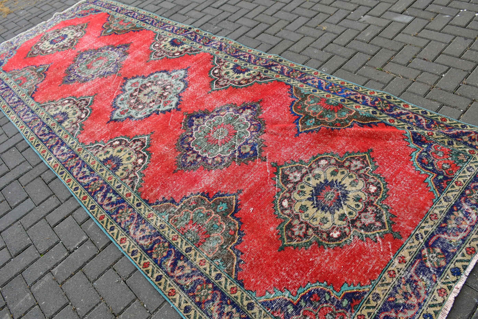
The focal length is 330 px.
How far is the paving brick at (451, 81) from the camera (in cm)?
356.6
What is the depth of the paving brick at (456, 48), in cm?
391.8
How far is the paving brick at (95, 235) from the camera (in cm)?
304.9
